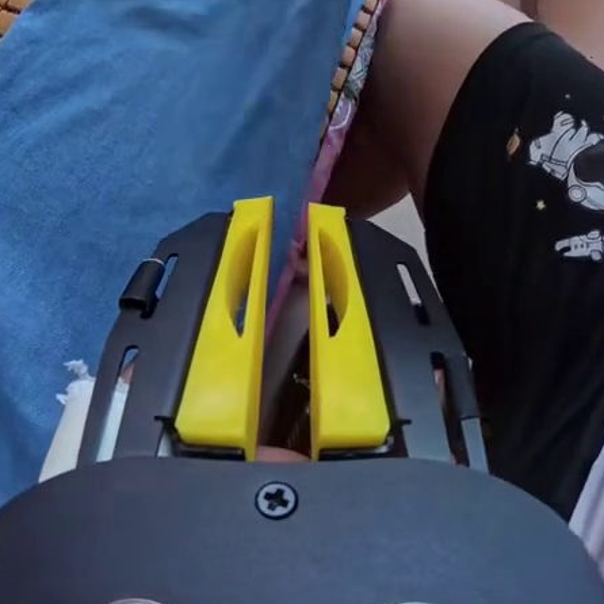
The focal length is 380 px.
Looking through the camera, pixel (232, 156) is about 23.4 cm away.
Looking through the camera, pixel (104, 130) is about 21.4 cm away.
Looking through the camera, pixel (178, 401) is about 7.1 cm away.
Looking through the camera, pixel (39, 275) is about 20.6 cm away.
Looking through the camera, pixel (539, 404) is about 21.8 cm away.
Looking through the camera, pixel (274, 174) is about 24.1 cm away.
